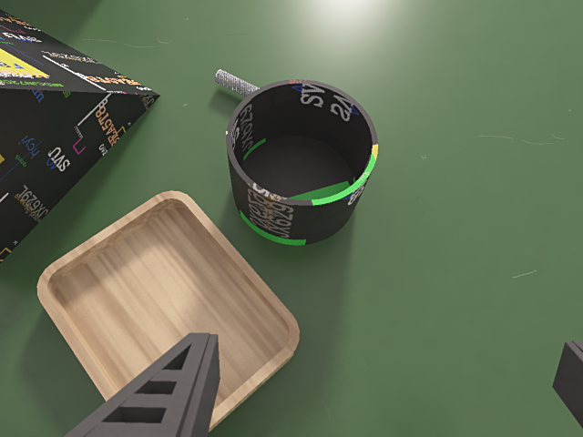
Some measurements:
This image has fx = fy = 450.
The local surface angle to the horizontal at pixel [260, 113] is 90°.
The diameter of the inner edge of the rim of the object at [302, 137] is 5 cm.
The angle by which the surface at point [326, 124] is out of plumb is 1°.
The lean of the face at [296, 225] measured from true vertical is 1°.
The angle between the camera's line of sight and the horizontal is 64°.
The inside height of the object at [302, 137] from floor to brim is 3 cm.
